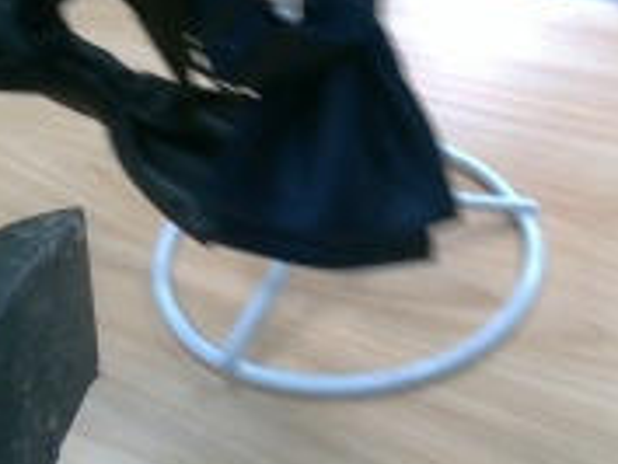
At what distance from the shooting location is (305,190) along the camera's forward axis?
154mm

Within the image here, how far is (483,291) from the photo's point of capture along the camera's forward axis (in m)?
0.247

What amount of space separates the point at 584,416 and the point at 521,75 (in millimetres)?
194

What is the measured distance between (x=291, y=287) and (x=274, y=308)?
11 millimetres

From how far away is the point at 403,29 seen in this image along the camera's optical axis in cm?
40.0

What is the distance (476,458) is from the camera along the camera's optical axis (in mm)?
202

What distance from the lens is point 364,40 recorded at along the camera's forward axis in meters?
0.144

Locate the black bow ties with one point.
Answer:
[291,123]

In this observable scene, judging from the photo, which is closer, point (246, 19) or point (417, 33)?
point (246, 19)

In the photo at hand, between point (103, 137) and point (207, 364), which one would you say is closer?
point (207, 364)

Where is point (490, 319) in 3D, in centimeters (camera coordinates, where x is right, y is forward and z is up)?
(5.7, 23.7, -2.7)

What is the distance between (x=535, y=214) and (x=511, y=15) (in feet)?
0.580

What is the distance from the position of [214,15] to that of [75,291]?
0.073 metres

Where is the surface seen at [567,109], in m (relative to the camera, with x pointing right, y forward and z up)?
(0.113, 0.328, 0.054)

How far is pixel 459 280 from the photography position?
0.827ft

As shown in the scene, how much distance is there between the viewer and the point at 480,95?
0.343m

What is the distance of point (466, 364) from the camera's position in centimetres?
22.4

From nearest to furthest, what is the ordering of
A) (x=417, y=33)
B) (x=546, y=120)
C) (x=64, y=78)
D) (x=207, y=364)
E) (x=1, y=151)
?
(x=64, y=78) < (x=207, y=364) < (x=546, y=120) < (x=1, y=151) < (x=417, y=33)
